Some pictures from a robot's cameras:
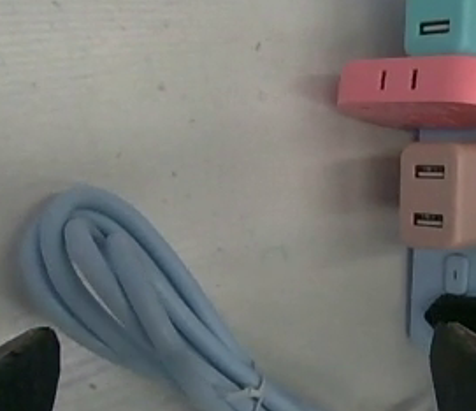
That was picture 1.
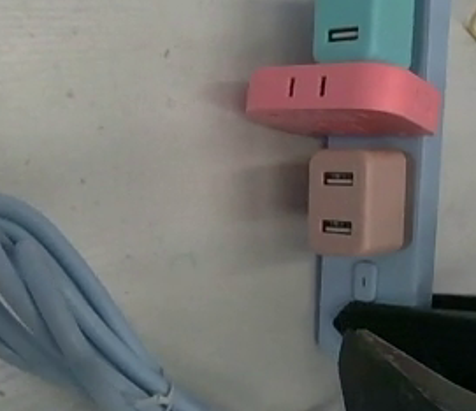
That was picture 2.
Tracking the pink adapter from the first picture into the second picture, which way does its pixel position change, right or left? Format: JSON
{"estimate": "left"}
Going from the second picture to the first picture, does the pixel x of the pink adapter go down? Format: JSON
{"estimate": "no"}
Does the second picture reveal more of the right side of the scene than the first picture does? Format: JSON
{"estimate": "yes"}
